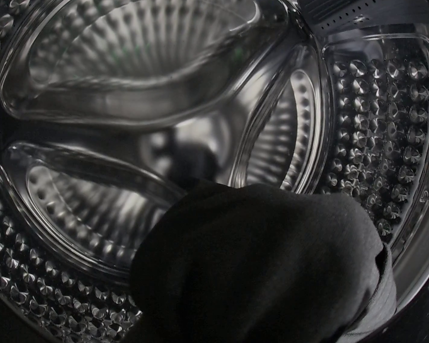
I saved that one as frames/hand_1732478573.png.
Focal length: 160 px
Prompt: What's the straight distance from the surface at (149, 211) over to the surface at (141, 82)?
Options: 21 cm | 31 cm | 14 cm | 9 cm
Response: 14 cm

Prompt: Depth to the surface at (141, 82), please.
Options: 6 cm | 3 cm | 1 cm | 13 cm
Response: 13 cm

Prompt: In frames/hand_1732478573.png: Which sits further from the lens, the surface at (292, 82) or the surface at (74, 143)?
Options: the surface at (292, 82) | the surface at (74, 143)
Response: the surface at (292, 82)

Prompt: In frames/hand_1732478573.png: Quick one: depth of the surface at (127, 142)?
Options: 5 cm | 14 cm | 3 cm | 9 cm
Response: 14 cm

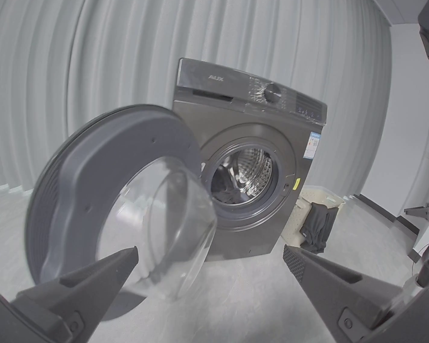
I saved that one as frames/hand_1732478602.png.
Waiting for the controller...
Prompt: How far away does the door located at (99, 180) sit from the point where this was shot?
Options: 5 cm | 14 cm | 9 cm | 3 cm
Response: 14 cm

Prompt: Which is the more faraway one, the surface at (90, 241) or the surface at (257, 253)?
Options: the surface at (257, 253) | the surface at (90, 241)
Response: the surface at (257, 253)

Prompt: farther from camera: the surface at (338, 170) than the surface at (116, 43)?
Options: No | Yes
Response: Yes

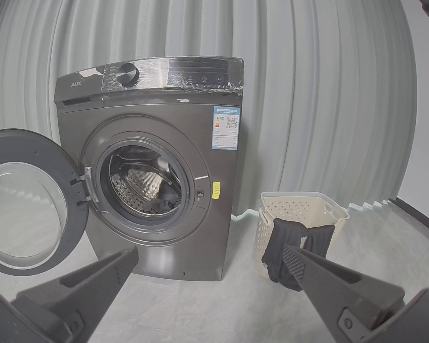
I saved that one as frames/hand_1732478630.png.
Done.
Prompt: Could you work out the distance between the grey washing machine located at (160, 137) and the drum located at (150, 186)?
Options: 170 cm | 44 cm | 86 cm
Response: 44 cm

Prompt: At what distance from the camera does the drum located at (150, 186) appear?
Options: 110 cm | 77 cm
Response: 77 cm

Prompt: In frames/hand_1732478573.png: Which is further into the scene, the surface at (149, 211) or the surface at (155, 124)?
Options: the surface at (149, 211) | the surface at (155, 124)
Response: the surface at (149, 211)

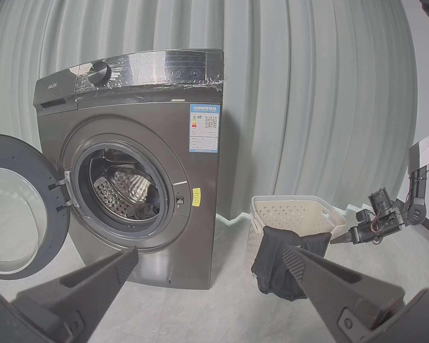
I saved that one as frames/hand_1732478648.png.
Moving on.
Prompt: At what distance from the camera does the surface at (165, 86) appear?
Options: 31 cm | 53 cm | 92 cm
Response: 31 cm

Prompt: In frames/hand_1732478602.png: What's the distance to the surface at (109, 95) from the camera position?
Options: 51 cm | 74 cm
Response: 74 cm

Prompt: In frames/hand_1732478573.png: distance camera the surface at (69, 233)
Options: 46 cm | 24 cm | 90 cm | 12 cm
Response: 12 cm

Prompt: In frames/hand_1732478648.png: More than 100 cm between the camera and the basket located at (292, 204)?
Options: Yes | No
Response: No

